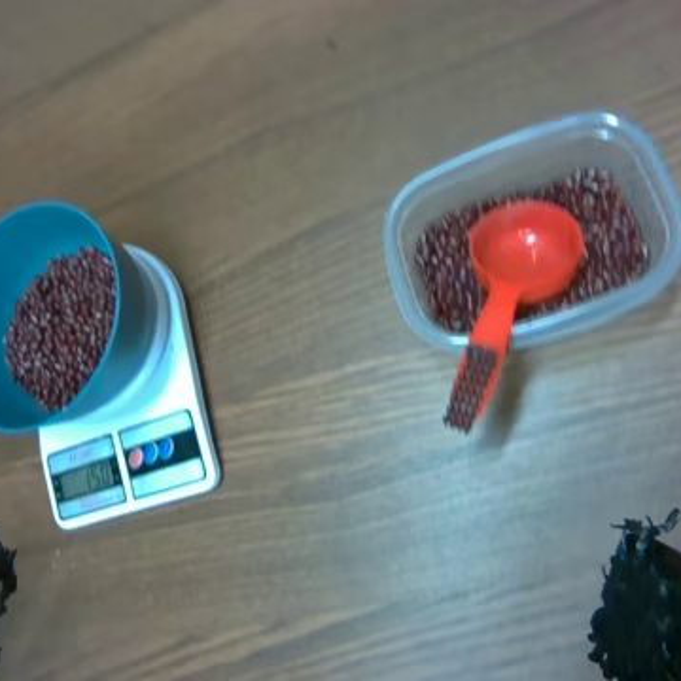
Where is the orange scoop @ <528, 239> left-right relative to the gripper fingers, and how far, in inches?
It's 5.1 in to the right.

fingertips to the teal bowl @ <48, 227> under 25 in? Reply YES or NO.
YES

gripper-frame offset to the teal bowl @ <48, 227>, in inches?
You'd move 8.2 in to the left, 1.9 in down and 15.3 in forward.

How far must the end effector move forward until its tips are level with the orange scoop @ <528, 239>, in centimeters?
29.7 cm.

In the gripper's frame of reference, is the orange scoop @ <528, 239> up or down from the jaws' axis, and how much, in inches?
The gripper should go 1.2 in down.

